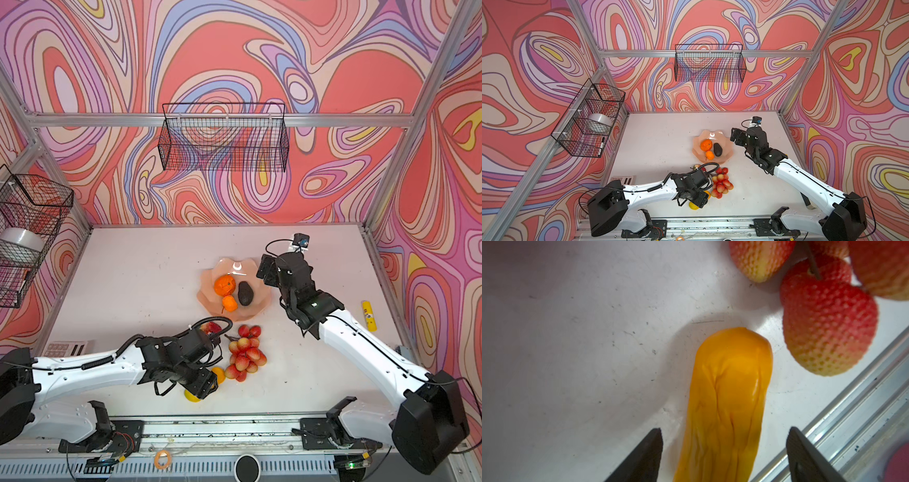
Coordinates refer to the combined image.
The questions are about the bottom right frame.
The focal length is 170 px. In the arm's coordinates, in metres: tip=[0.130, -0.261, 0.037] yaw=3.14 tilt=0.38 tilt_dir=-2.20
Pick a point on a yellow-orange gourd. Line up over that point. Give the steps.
Yellow-orange gourd: pixel (729, 398)
Where the gripper would land: (719, 441)
Offset right in the image: about 0.002 m
Offset up in the image: about 0.027 m
Image right, in the arm's axes = (cos(yaw), sin(yaw)) = (cos(3.14), sin(3.14)) = (-1.000, 0.002)
Image up, in the arm's axes = (-sin(yaw), cos(yaw)) = (-0.002, -1.000)
Move = offset right * image right + offset up * image up = 0.002 * (-1.000, 0.002) + 0.027 * (-0.002, -1.000) = (-0.002, -0.027) m
New position = tip + move = (0.130, -0.261) + (-0.002, -0.027) = (0.128, -0.288) m
Distance to move = sqrt((-0.002)^2 + (-0.027)^2) = 0.027 m
Lined up before moving (within 0.02 m)? 0.027 >= 0.02, so no
